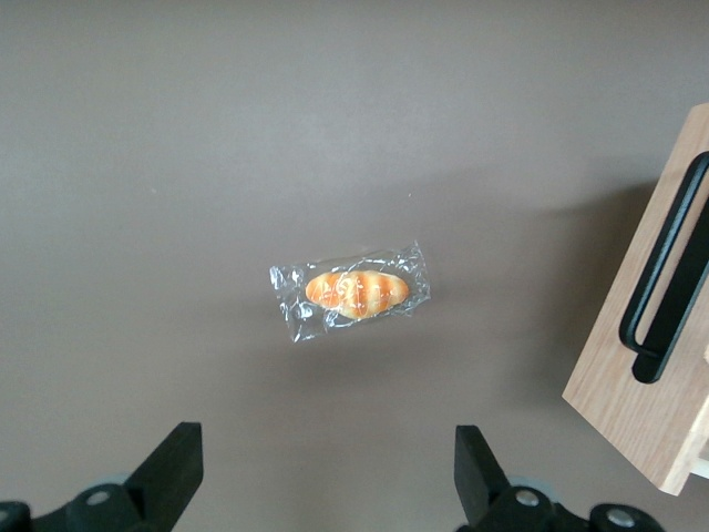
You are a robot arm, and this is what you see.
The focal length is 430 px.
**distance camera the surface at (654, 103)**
54.3cm.

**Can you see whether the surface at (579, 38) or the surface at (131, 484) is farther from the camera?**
The surface at (579, 38).

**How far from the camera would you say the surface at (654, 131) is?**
54.8cm.

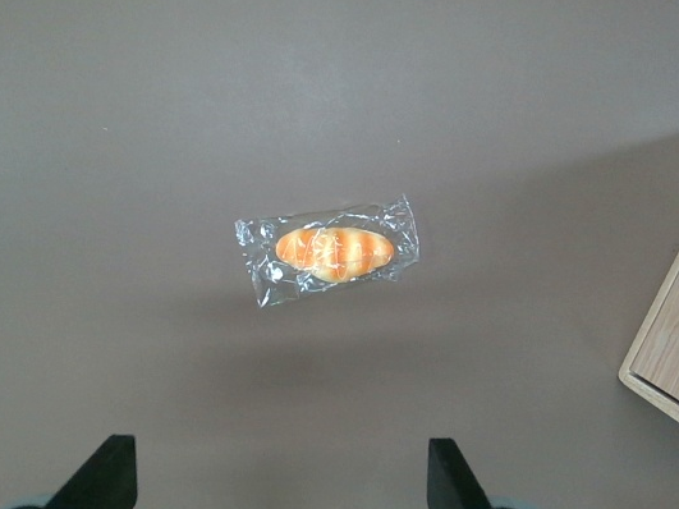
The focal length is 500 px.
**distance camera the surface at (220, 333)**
57.2cm.

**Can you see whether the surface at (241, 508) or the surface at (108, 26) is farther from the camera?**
The surface at (241, 508).

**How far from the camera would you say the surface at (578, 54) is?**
55.4cm.

